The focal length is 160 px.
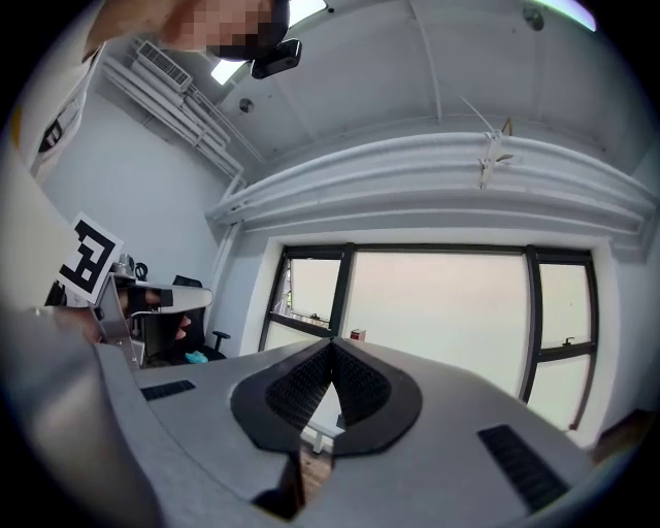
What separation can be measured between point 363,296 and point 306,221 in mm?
938

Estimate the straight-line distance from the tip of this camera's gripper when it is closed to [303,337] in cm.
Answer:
158.3

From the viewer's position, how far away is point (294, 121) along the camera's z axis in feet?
5.395

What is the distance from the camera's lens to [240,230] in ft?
6.968

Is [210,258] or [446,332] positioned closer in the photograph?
[446,332]

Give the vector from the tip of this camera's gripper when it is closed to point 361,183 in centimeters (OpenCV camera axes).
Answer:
(21.0, -60.6, 90.2)

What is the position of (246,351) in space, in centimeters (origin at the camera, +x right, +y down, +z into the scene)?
(-94.6, 98.7, 146.3)

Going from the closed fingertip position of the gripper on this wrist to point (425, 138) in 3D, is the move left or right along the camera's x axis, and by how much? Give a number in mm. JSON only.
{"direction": "right", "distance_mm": 493}

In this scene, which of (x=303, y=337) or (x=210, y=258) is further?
(x=210, y=258)

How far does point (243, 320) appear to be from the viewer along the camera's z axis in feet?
4.923

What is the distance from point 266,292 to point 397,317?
4.683 ft

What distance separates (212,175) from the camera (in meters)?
1.900

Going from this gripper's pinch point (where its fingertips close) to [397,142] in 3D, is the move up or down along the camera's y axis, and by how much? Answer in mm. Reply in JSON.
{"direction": "up", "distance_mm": 701}

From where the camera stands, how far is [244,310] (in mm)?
1539

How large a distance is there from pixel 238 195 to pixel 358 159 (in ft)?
4.117

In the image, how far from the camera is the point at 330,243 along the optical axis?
5.481 ft

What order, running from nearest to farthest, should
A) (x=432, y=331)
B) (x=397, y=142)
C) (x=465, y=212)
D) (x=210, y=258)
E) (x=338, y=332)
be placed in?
(x=397, y=142) < (x=465, y=212) < (x=432, y=331) < (x=338, y=332) < (x=210, y=258)

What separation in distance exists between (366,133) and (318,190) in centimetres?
114.1

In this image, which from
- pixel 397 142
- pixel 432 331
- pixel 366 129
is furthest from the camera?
pixel 366 129

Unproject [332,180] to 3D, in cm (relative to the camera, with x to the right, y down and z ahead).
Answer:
(0.2, -60.0, 107.3)

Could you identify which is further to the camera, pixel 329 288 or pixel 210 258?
pixel 210 258

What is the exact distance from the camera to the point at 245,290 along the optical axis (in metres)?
1.647

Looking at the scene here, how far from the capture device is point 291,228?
1.644 metres

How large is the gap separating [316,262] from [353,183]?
41.91 inches

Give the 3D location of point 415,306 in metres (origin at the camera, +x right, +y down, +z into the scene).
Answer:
(0.673, 0.363, 1.155)

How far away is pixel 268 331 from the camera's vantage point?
168.6 cm

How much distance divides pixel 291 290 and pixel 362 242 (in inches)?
43.78
